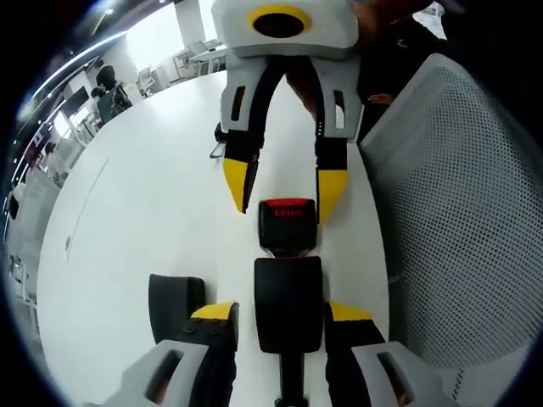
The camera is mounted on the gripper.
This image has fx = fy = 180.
Operator: Compare the depth of the point at column 411, row 143 and the point at column 321, row 109; which is closer to the camera?
[1] the point at column 321, row 109
[2] the point at column 411, row 143
Robot: 1
Operator: Estimate the distance from the camera to the point at column 393, row 207.
[1] 18 cm
[2] 38 cm
Robot: 1
Operator: The point at column 132, row 264 is how far from the camera?
[1] 16 cm
[2] 2 cm
[3] 7 cm
[4] 3 cm
Robot: 1
